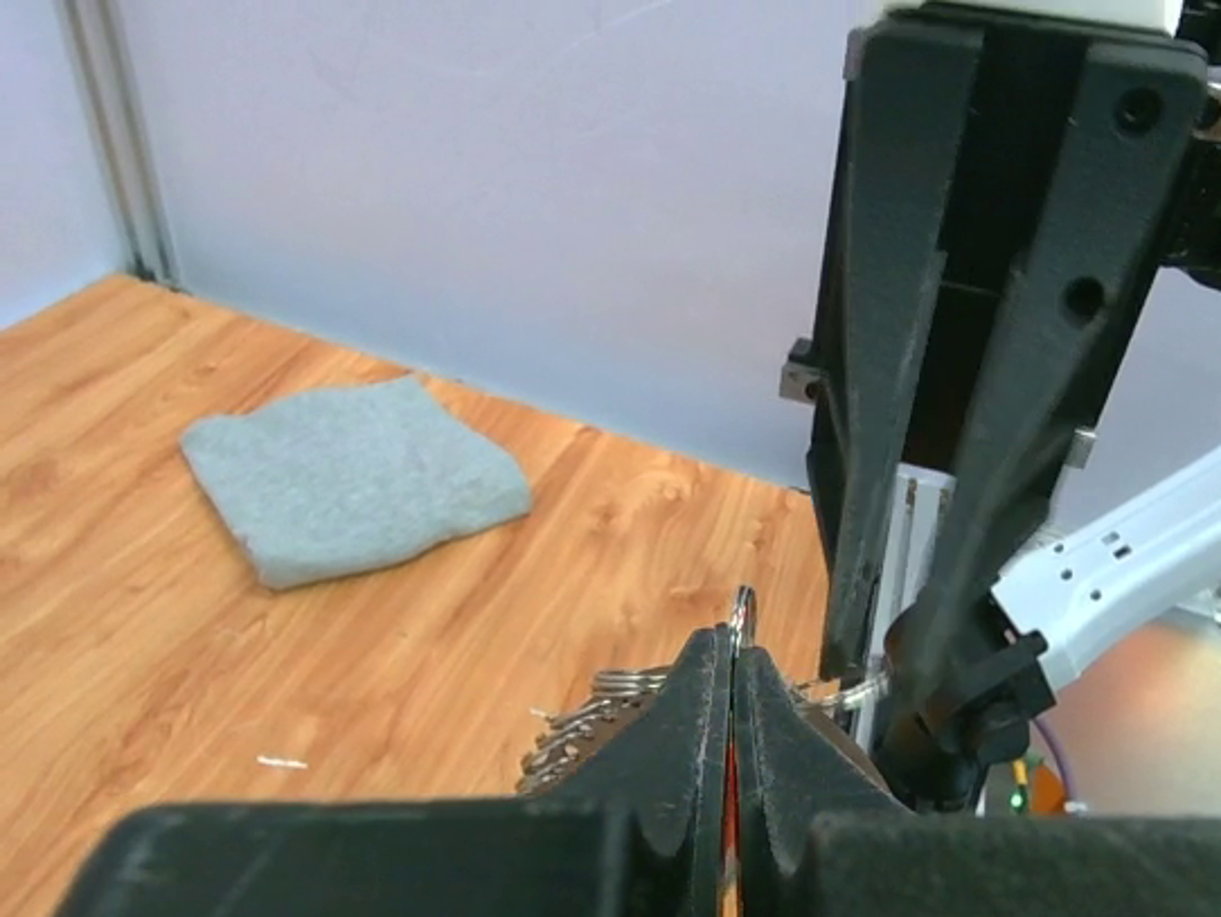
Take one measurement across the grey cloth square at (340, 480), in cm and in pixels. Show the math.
Actual size ≈ 18.8 cm
Edge pixels: (221, 513), (488, 440)
Apparent size = √((488 - 221)² + (513 - 440)²) = 277 px
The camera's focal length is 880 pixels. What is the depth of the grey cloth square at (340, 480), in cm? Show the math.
Distance from the camera = focal length × actual size / apparent size = 880 × 18.8 / 277 = 59.7 cm
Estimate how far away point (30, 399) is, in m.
0.636
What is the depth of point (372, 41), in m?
0.655
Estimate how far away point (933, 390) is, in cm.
20.3
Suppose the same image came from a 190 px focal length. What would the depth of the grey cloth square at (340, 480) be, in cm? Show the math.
Distance from the camera = focal length × actual size / apparent size = 190 × 18.8 / 277 = 12.9 cm
